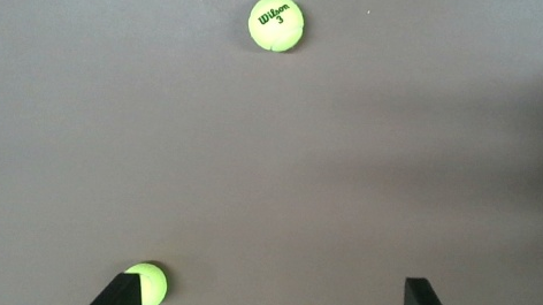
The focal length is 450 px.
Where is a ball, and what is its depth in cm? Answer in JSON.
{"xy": [276, 16], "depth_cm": 53.7}
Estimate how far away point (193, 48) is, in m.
0.605
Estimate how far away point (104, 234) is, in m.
0.661
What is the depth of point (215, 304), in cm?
68.2
